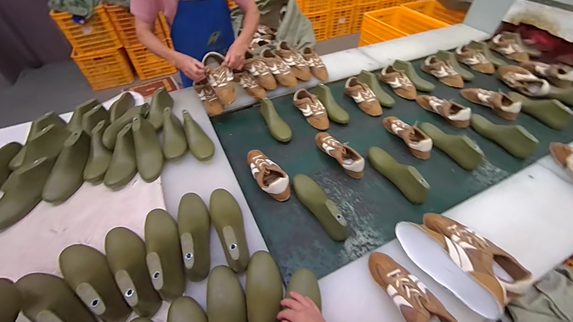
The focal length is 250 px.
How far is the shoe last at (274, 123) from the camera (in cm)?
108.7
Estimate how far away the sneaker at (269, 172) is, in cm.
88.8
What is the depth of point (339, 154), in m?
0.919
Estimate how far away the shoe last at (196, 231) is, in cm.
68.0
